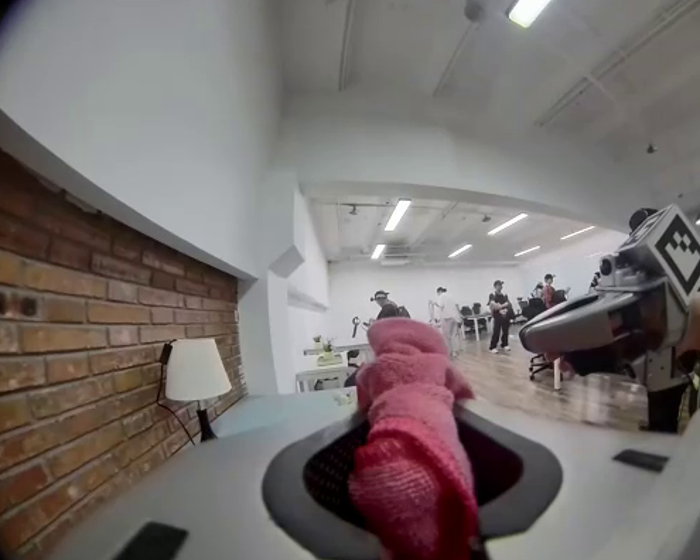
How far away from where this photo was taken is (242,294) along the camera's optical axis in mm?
1243

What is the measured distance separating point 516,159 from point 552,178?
0.571m

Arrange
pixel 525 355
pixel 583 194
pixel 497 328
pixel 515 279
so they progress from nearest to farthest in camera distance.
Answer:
pixel 583 194 → pixel 525 355 → pixel 497 328 → pixel 515 279

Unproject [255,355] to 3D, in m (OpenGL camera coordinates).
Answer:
(-0.556, -0.420, -1.179)

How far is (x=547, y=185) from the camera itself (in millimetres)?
1635

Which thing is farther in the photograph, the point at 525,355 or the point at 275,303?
the point at 525,355

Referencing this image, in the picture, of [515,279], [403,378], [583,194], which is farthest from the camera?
[515,279]

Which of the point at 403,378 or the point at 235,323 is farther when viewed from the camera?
the point at 235,323

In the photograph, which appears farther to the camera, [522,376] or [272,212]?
[522,376]

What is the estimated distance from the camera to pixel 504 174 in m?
1.607

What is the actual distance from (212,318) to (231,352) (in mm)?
233

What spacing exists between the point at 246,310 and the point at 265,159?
38.49 inches

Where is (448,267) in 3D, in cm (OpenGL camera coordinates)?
(244.9, 33.2, -495.0)

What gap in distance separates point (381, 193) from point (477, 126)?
4.330 ft

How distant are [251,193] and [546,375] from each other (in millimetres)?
3674

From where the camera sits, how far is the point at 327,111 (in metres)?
1.591

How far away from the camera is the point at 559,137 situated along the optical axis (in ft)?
5.907

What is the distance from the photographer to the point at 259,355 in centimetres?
118.1

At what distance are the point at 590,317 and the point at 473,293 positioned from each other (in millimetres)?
5539

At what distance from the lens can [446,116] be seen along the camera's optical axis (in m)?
1.670

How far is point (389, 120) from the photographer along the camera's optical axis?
5.286 feet

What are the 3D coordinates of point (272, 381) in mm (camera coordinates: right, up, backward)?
(-461, -563, -1150)

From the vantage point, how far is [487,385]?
221.8 cm
